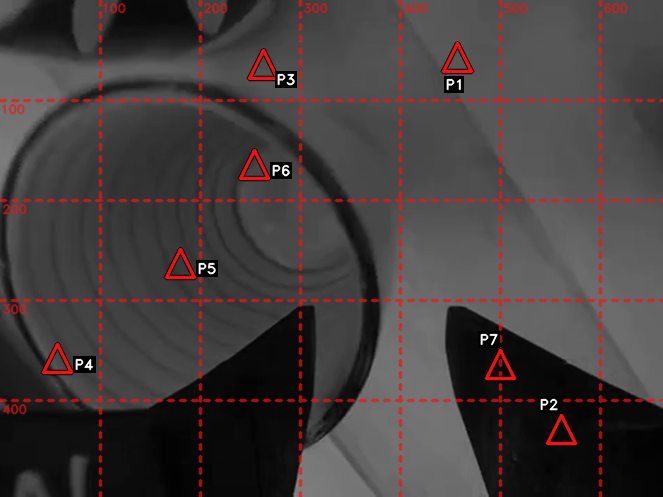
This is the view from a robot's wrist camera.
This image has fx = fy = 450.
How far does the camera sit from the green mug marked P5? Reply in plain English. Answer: It's about 6.0 inches away.
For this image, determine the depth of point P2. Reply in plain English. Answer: That's 2.3 inches.
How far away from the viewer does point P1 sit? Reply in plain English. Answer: It's about 6.5 inches away.
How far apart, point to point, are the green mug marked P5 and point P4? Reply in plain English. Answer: Roughly 1.9 inches.
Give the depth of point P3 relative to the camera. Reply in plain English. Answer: 7.1 inches.
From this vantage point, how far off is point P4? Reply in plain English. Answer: The depth is 4.4 inches.
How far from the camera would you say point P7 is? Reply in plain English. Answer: Roughly 3.0 inches.
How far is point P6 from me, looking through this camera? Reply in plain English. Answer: It's 7.5 inches away.
